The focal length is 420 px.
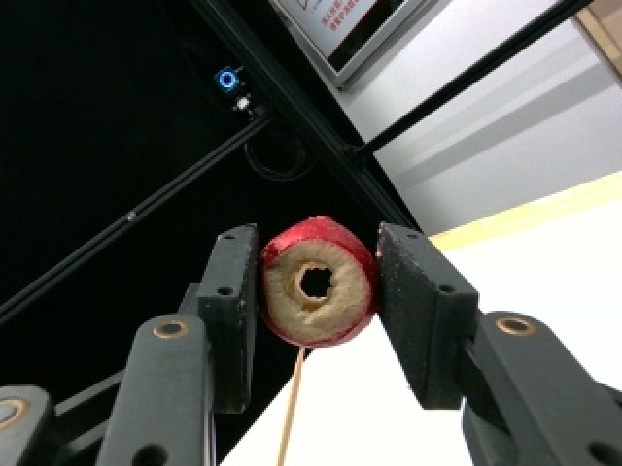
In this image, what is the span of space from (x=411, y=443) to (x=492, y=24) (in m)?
1.37

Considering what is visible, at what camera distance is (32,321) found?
106.8 cm

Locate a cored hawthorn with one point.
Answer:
[319, 282]

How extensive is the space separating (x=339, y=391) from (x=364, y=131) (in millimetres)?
1512

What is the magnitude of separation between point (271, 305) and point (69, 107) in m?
1.40

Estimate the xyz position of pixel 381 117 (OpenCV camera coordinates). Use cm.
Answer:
(28.3, -46.6, 172.5)

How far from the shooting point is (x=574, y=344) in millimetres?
270

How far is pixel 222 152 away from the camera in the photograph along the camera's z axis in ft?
4.69

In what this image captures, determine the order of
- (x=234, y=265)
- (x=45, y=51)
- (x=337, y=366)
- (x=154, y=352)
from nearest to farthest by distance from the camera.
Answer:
(x=154, y=352)
(x=234, y=265)
(x=337, y=366)
(x=45, y=51)

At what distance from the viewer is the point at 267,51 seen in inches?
58.94

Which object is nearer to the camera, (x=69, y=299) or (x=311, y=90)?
(x=69, y=299)

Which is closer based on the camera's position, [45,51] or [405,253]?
[405,253]

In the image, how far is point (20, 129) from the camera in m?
1.15

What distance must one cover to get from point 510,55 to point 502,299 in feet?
2.86

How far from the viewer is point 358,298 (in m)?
0.10

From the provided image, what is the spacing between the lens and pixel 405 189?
6.063 ft

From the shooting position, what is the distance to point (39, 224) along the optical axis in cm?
113.6

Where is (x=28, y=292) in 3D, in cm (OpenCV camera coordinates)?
(-74.0, 15.5, 105.3)
